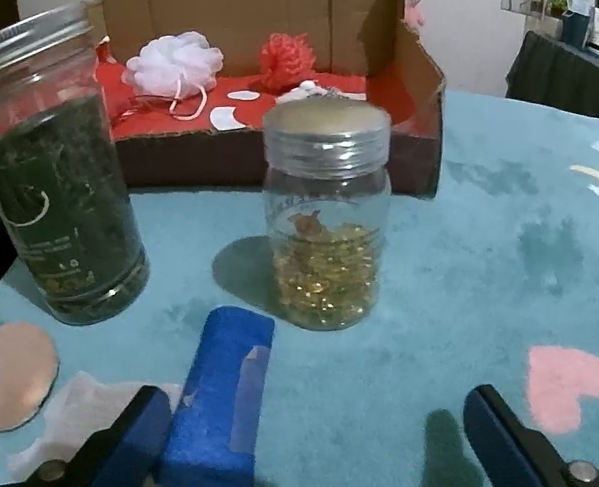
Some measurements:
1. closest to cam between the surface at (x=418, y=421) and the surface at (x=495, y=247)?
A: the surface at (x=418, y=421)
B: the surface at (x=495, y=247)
A
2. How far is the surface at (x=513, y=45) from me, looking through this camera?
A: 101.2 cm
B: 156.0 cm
A
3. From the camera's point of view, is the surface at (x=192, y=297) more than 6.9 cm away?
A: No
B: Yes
B
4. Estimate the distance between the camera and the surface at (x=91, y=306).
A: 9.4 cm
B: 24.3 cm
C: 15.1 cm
C
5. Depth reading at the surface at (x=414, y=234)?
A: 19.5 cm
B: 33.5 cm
A
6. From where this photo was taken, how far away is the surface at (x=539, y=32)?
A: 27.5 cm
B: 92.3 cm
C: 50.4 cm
B
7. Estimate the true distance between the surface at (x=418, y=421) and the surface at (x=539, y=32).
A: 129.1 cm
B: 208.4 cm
A
